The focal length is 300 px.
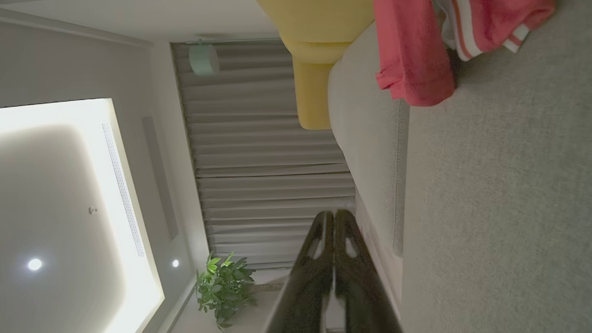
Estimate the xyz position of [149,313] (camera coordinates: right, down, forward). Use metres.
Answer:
(-1.516, 1.524, 3.171)

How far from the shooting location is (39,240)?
7.286 feet

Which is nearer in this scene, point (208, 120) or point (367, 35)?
point (367, 35)

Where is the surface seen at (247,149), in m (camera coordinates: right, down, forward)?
(-0.591, -0.197, 3.869)

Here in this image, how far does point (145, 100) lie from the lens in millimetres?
3522

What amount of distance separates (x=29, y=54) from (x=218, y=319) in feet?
9.159

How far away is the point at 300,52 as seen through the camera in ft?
6.174

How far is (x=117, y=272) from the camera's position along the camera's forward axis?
2930 millimetres

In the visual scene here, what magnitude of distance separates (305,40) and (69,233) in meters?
2.332

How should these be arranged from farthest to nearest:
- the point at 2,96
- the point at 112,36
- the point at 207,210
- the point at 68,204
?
the point at 207,210 → the point at 112,36 → the point at 68,204 → the point at 2,96

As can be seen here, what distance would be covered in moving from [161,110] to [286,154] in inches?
58.88

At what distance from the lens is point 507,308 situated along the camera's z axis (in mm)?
158

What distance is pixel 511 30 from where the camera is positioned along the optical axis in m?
0.145

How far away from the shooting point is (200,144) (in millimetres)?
3890

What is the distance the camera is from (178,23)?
2.572 meters

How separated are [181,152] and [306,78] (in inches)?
75.33

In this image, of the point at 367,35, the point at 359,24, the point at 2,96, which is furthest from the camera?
the point at 2,96

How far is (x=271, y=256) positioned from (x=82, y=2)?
10.922 feet

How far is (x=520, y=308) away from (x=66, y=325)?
3050 millimetres

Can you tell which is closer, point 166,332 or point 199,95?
point 166,332

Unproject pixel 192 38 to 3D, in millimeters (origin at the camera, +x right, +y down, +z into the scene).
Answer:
(-1033, -1284, 3319)

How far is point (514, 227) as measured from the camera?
155 millimetres

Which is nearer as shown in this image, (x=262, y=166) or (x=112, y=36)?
(x=112, y=36)
